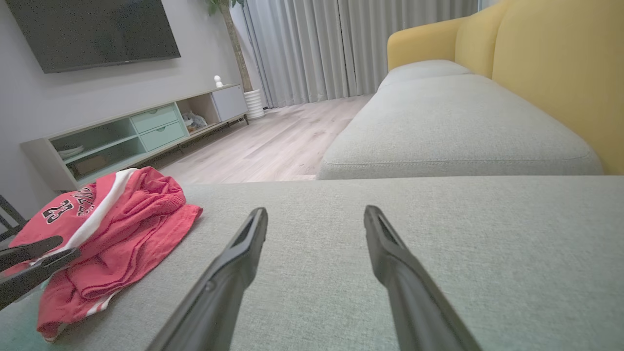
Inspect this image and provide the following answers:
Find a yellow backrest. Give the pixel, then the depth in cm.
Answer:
(560, 73), 58.9 cm

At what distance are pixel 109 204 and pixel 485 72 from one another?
1626mm

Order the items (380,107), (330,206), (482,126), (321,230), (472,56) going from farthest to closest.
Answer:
(472,56) → (380,107) → (482,126) → (330,206) → (321,230)

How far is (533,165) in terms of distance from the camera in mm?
414

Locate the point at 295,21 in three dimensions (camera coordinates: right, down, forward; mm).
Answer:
(-231, -2323, 3154)

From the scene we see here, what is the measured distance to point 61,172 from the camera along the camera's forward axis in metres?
1.480

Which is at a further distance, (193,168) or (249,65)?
(249,65)

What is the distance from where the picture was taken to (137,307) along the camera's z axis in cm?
22.3

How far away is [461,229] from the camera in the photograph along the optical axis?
0.229 meters

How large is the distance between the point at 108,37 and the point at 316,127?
1790 mm

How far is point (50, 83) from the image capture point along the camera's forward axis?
60.56 inches

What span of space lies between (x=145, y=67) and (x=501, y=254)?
2.847m

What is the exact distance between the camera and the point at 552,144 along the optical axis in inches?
16.73

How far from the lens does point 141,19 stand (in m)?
2.013

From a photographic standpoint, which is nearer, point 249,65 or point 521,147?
point 521,147

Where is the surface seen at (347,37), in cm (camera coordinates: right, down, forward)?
(44.7, -203.3, 306.2)

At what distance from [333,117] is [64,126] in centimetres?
216.6

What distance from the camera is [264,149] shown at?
192.1 cm
